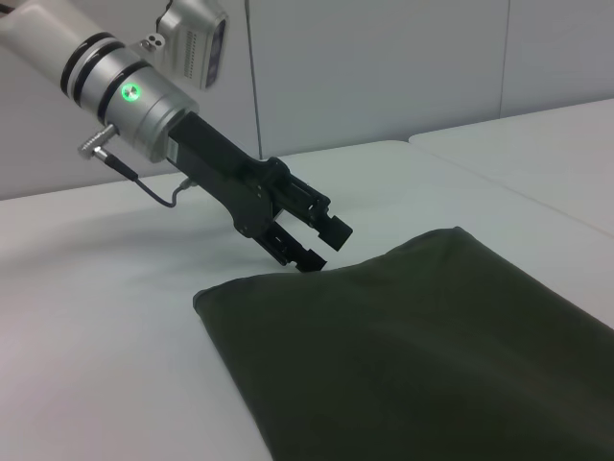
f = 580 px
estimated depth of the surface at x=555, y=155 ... 73.0 centimetres
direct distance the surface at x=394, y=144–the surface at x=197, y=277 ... 42.0 centimetres
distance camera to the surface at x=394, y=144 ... 82.1 centimetres
